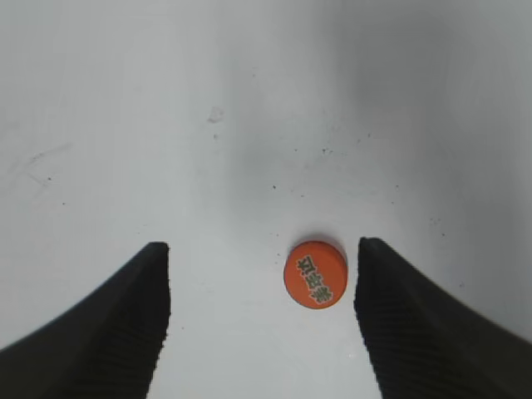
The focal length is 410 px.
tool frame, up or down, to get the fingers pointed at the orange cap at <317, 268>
Down.
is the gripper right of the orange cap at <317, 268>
No.
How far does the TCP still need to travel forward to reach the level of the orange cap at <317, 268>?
1.5in.
